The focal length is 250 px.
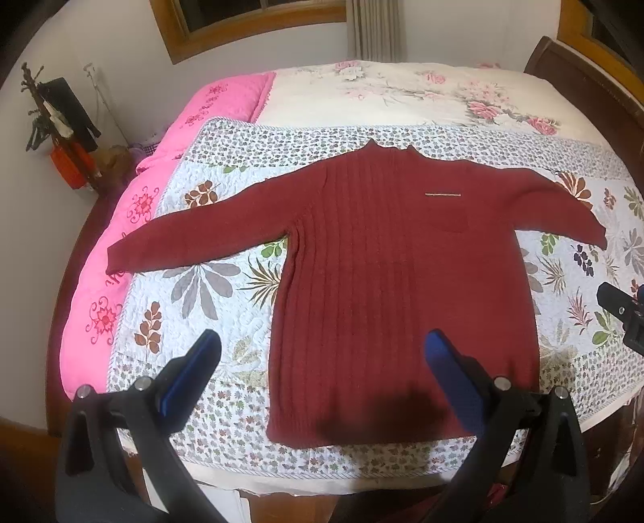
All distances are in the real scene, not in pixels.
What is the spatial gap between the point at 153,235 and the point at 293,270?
0.311m

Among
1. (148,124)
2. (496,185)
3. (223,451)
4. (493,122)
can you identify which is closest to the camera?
(223,451)

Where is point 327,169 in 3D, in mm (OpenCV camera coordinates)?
(6, -213, 512)

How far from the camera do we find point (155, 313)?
1.209ft

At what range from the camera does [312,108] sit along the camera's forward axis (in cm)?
68.9

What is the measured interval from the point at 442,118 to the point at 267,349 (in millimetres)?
760

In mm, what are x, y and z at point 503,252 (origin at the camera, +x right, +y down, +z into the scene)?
(350, -27, 391)

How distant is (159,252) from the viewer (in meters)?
0.417

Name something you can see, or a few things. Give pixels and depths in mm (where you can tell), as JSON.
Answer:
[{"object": "pink quilt", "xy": [120, 225], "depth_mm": 427}, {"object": "dark red knitted sweater", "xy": [386, 281], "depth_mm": 398}, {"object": "thin pale bar", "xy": [442, 194], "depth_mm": 468}, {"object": "curtained window", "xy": [241, 15]}, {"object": "leaf-patterned quilt", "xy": [217, 281], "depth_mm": 415}]

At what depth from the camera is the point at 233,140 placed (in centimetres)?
56.9

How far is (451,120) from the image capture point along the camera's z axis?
57.4cm

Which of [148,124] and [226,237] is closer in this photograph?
[226,237]

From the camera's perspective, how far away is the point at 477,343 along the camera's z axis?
0.330 metres

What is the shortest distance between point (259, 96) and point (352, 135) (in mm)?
483

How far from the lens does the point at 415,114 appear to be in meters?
0.599

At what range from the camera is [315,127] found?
0.609 metres

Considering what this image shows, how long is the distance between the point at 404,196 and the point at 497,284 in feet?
0.836

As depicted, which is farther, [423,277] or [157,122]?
[157,122]
